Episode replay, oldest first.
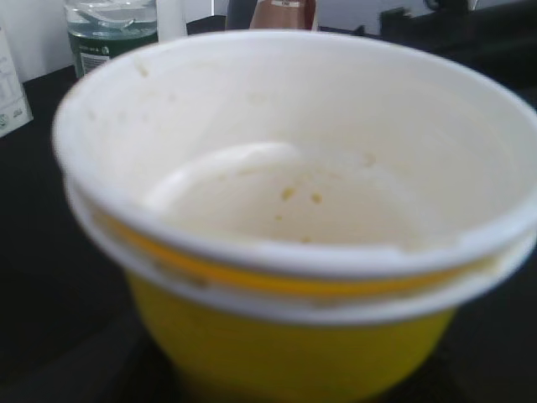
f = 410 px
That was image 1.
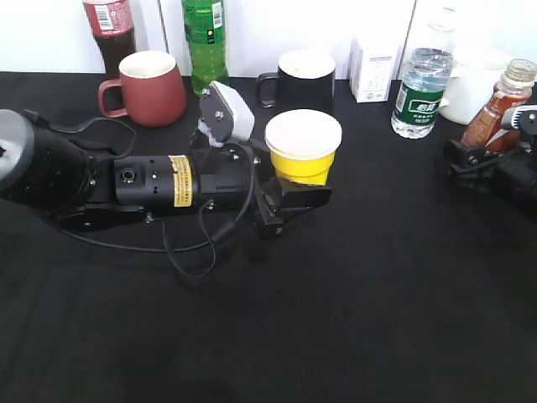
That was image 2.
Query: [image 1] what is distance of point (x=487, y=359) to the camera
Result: About 17.3cm
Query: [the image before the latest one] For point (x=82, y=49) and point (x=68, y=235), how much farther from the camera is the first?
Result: About 5.6cm
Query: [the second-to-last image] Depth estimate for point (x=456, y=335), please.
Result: About 18.2cm
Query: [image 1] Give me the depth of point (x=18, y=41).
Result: About 37.7cm
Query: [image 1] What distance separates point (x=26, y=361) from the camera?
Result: About 16.0cm
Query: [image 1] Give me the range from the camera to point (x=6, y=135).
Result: About 29.9cm
